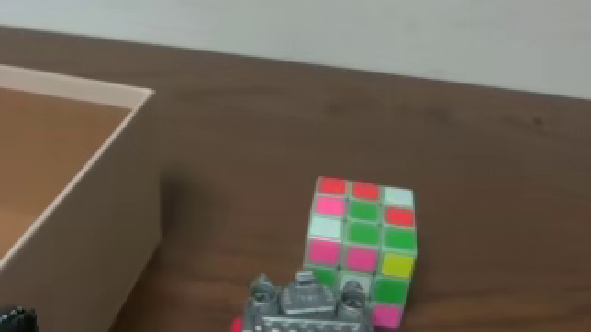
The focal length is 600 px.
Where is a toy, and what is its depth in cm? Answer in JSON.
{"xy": [360, 239], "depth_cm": 29.6}
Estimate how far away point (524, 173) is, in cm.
47.5
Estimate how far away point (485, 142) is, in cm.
51.0
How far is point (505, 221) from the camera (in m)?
0.416
